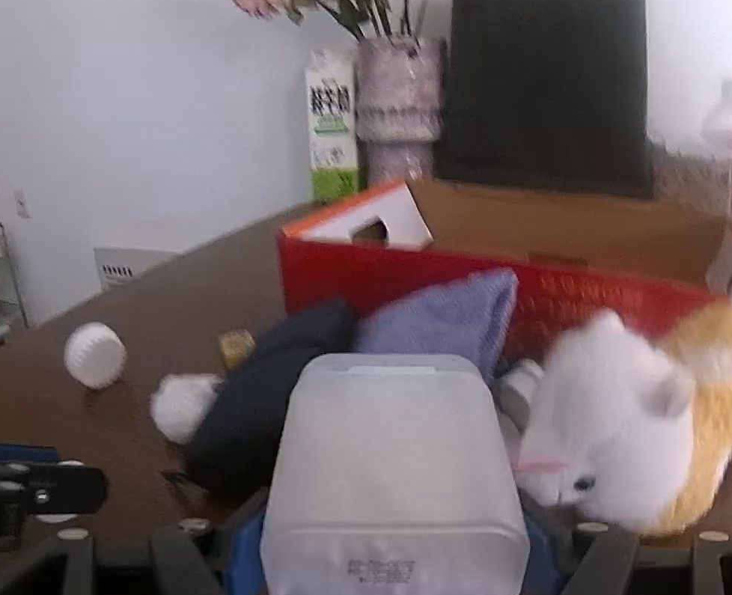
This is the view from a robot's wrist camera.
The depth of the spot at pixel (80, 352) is 33.2 centimetres.
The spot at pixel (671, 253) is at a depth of 46.4 centimetres.
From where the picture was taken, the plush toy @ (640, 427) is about 15.7 centimetres away.
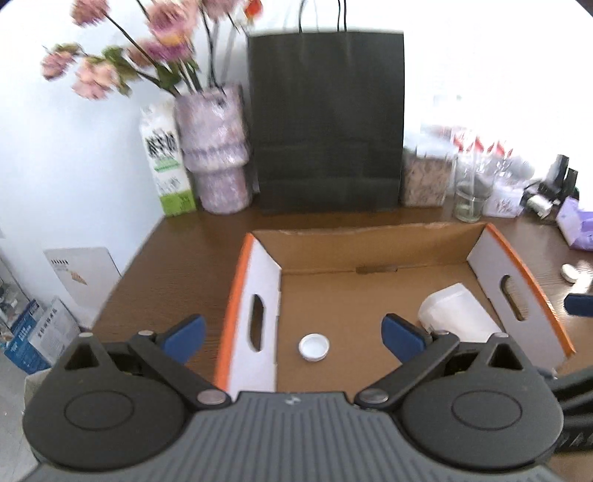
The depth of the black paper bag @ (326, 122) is 42.0 centimetres.
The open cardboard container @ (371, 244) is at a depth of 34.6 centimetres.
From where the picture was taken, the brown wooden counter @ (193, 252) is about 44.1 centimetres away.
